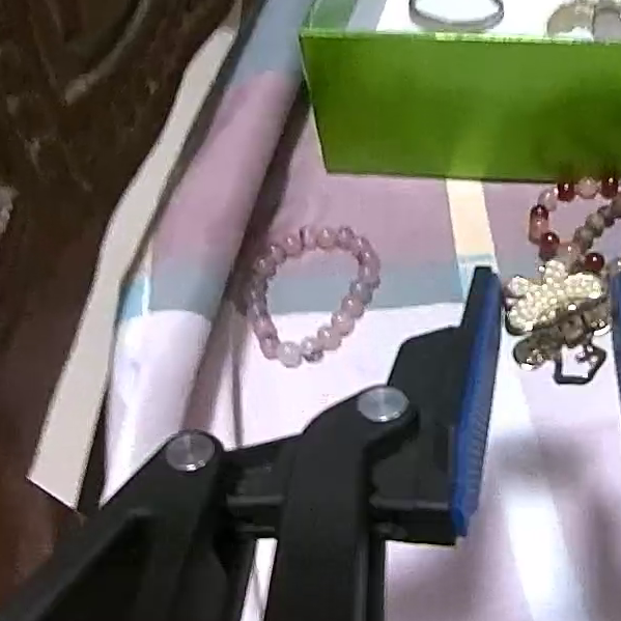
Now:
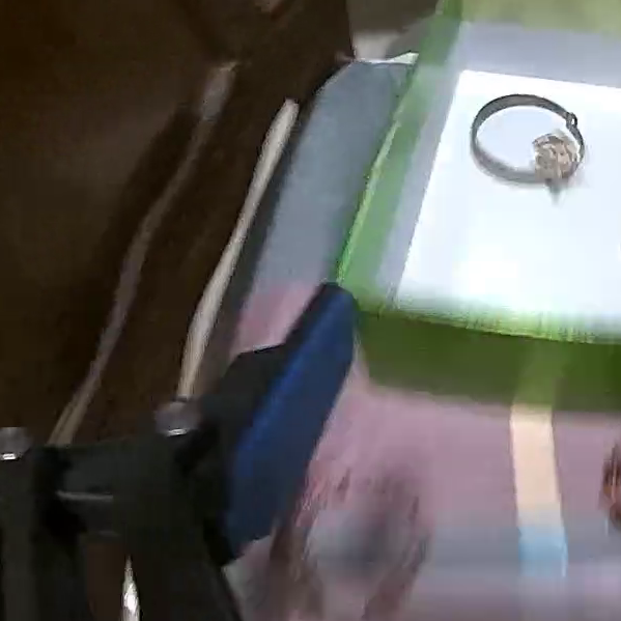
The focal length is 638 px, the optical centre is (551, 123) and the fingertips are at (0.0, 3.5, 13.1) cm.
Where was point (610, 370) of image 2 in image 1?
[532, 134]
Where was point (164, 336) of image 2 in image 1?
[162, 66]
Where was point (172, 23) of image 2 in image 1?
out of view
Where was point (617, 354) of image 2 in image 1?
[536, 109]
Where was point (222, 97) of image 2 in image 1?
out of view
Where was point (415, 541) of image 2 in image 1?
[363, 283]
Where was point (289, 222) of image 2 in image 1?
[261, 44]
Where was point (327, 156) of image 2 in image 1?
[290, 5]
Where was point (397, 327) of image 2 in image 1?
[344, 73]
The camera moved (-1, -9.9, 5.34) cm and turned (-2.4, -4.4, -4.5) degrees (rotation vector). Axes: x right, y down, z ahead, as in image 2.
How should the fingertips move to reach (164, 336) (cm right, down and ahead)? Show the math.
Match in image 1: (162, 66)
Lens distortion: too large to triangulate
Estimated depth ~ 15.0 cm
Right of the camera ~ -11.1 cm
Down from the camera ~ 6.1 cm
Offset = (right, down, depth) - fingertips = (-11.1, 6.1, 15.0) - (0.0, 3.5, 13.1) = (-11.1, 2.6, 1.9) cm
Would closing now pinch that exact spot? no
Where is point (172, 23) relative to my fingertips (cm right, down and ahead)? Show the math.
Match in image 1: out of view, so can't triangulate
Estimated depth ~ 17.1 cm
Right of the camera ~ -11.8 cm
Down from the camera ~ -3.1 cm
Offset = (right, down, depth) - fingertips = (-11.8, -3.1, 17.1) - (0.0, 3.5, 13.1) = (-11.8, -6.6, 4.0) cm
Would closing now pinch that exact spot? no
